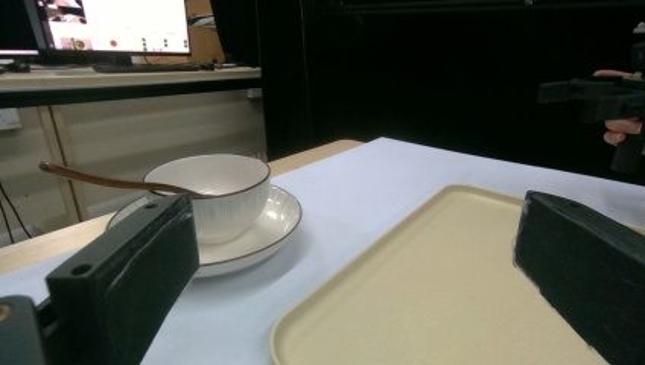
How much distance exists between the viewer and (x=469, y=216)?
1.321 ft

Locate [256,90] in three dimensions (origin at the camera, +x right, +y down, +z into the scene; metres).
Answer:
(-0.385, -0.534, 1.907)

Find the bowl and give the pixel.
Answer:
(209, 195)

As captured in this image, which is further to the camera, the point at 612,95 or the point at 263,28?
the point at 263,28

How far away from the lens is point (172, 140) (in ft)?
5.099

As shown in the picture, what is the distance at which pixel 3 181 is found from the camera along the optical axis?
109.4cm

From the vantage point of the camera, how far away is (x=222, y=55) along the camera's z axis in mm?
2190

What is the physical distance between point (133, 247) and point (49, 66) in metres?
1.788

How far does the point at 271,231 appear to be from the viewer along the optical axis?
0.340 m

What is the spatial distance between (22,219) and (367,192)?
1.324 meters

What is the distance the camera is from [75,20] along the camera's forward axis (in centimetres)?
133.3

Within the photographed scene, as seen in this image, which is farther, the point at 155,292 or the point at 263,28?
the point at 263,28

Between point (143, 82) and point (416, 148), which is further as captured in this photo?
point (143, 82)

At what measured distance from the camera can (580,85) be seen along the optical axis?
39.5 cm

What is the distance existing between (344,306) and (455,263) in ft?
0.410

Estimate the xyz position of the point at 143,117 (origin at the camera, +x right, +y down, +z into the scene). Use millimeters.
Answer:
(-774, -281, 1420)

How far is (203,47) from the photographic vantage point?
2.122m

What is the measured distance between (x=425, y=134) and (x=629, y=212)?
0.972 meters
